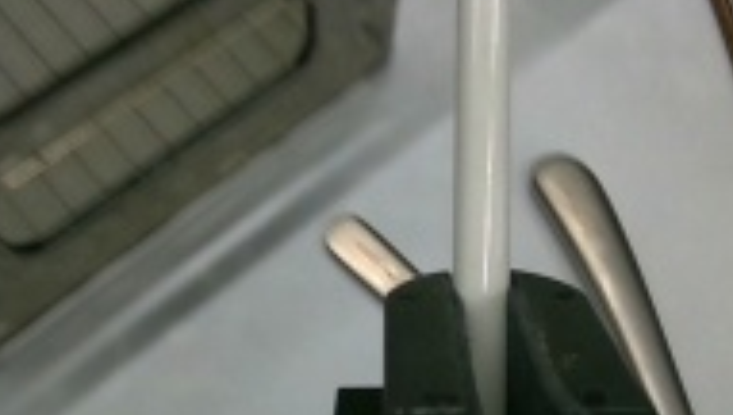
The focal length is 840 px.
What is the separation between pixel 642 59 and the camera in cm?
24.9

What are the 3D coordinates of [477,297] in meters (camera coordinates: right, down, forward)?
(0.012, 0.010, 0.087)

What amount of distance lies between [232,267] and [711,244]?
131 millimetres

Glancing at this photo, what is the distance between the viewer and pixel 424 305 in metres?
0.087

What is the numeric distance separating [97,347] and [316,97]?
8.5 centimetres

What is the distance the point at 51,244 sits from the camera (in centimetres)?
18.8

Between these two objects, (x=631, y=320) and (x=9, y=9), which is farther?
(x=9, y=9)

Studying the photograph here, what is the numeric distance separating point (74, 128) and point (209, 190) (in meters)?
0.066

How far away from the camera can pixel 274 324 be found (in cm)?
21.5

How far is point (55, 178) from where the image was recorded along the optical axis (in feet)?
0.567

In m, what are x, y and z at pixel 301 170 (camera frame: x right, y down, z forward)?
(-0.018, -0.010, 0.232)

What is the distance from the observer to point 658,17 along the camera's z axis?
0.839 ft

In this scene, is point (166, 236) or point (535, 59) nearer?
point (166, 236)

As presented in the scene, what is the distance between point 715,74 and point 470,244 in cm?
19.1

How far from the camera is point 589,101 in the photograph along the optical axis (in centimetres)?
24.3

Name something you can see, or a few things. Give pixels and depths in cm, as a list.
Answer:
- white chopstick (481, 71): 8.6 cm

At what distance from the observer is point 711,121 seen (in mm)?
242

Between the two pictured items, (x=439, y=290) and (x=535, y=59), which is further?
(x=535, y=59)
